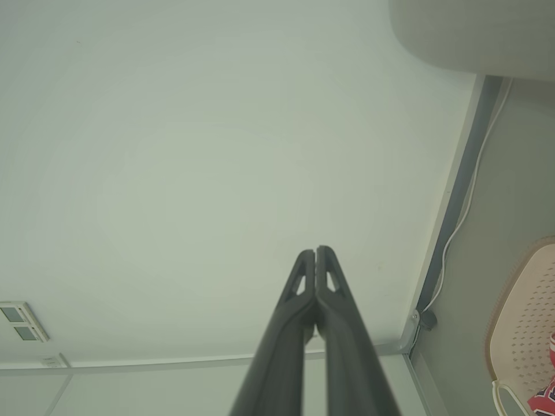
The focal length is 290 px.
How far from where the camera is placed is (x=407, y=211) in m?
0.786

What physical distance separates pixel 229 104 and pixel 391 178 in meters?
0.438

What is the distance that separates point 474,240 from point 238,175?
649 millimetres

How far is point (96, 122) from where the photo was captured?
69.2 centimetres

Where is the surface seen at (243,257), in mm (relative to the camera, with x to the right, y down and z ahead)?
(-99, 147, 849)

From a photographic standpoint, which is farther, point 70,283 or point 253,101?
point 70,283

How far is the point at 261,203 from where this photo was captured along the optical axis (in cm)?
77.5

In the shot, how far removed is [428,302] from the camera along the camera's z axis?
0.919 meters

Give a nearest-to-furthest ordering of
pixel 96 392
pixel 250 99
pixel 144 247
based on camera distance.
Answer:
pixel 250 99, pixel 144 247, pixel 96 392

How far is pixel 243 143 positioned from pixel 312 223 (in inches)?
11.04

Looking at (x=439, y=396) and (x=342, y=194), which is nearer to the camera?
(x=342, y=194)

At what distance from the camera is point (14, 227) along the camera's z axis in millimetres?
815

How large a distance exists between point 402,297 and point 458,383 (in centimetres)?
30.2

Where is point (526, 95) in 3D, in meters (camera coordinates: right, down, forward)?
(0.525, -0.243, 0.553)

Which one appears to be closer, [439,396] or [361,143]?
[361,143]

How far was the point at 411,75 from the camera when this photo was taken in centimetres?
64.0

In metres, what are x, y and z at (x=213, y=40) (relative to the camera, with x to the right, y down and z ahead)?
(-0.126, -0.336, 0.618)

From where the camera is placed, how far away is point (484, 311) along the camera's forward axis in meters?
0.656

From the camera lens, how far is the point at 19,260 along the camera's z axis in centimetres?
86.1

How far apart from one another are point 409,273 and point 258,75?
2.368 ft

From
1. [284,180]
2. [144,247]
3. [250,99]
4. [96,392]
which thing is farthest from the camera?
[96,392]

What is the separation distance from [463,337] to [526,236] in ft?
1.222

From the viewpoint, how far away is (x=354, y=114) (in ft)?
2.219
